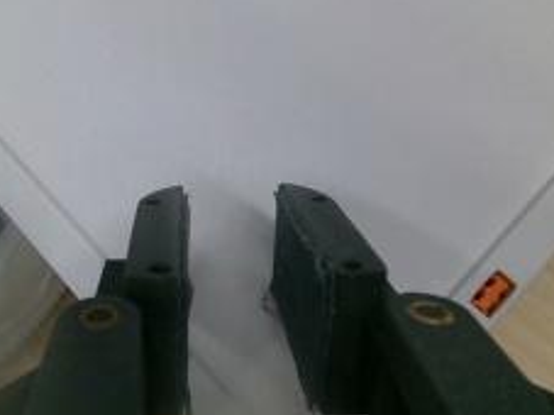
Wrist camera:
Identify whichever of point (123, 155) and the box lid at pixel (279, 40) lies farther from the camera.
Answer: Of point (123, 155) and the box lid at pixel (279, 40), the camera is farther from the box lid at pixel (279, 40).
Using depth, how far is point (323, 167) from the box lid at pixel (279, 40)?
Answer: Measured point to point, point (323, 167) and the box lid at pixel (279, 40) are 3.9 centimetres apart.
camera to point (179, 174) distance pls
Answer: Relative to the camera, point (179, 174) sits at a depth of 11.3 centimetres.
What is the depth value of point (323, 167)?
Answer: Point (323, 167) is at a depth of 12.1 centimetres.
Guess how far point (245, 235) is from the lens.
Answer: The depth of point (245, 235) is 10.8 centimetres.
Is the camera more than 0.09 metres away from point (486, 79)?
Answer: Yes
